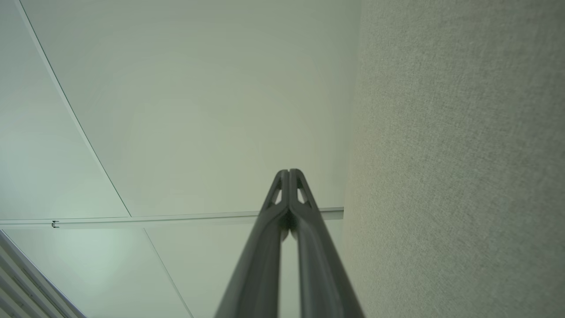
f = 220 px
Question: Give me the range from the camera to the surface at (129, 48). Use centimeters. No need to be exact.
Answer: 58 centimeters

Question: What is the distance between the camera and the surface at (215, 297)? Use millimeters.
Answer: 1157 millimeters

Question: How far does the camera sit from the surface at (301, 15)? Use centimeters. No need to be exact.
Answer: 55 centimeters

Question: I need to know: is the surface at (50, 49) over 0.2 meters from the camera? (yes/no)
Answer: yes

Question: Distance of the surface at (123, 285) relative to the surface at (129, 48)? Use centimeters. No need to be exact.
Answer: 117 centimeters

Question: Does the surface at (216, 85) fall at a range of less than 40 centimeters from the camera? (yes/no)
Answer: no

